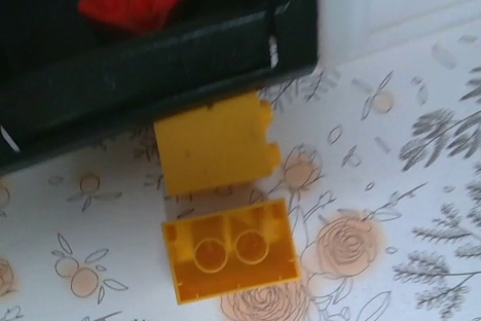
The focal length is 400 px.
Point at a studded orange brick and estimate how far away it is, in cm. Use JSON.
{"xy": [229, 248], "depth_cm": 15.3}
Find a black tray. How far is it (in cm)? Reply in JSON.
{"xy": [136, 80], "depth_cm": 12.6}
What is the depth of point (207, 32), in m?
0.122
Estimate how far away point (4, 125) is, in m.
0.123
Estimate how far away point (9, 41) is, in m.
0.160
